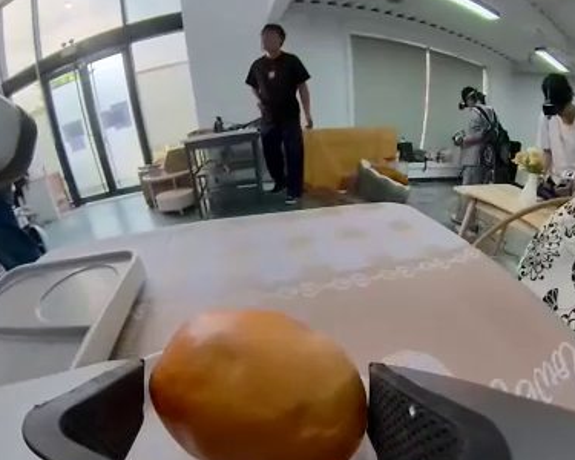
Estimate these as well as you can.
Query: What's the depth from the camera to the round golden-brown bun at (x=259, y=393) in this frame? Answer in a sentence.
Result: The round golden-brown bun at (x=259, y=393) lies at roughly 0.07 metres from the camera.
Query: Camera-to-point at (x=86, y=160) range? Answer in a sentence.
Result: The distance from the camera to the point at (x=86, y=160) is 2.88 metres.
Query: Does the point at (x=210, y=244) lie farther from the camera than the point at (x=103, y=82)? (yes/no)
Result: no
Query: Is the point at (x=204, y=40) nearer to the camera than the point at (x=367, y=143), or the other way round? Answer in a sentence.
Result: Out of the point at (x=367, y=143) and the point at (x=204, y=40), closest to the camera is the point at (x=204, y=40).
